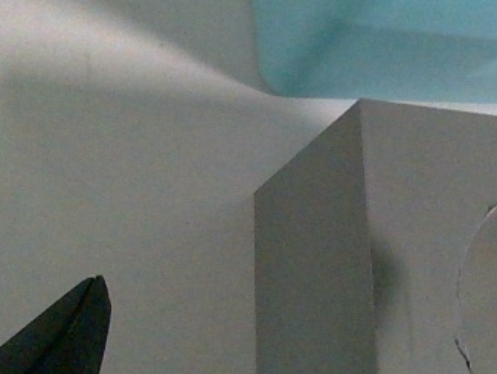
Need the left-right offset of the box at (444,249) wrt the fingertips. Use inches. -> right by 0.9
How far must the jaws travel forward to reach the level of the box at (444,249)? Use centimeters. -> 2.0
